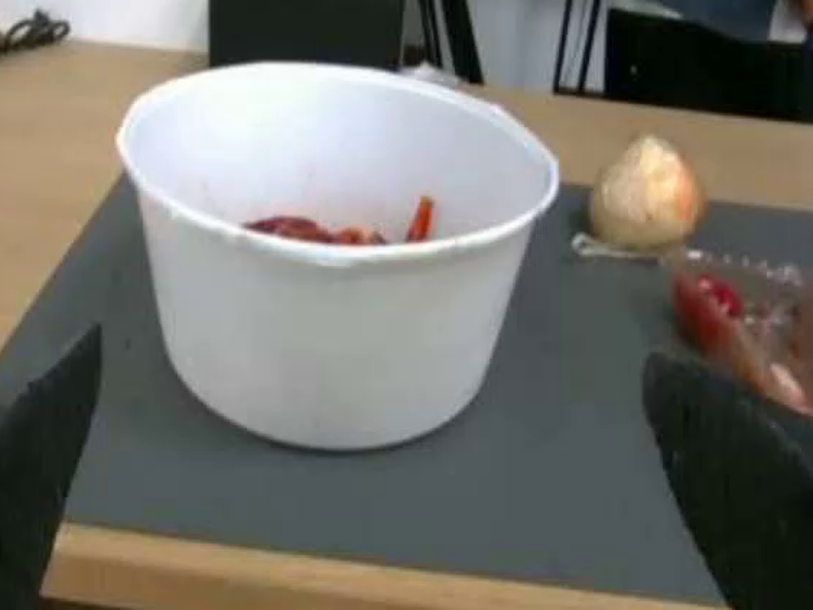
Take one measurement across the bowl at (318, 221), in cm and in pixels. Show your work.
Real size: about 22.5 cm
Opposite edges: (252, 434), (366, 69)
Apparent size = sqrt((366 - 252)^2 + (434 - 69)^2) = 382 px
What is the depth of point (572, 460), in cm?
35.4
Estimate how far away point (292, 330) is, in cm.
30.4
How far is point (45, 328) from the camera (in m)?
0.40
